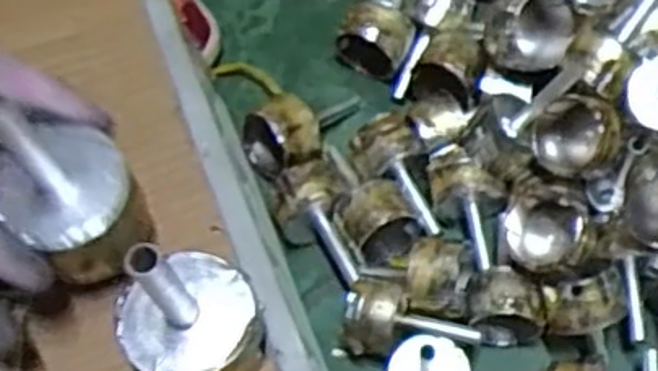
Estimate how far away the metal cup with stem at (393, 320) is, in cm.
73.8
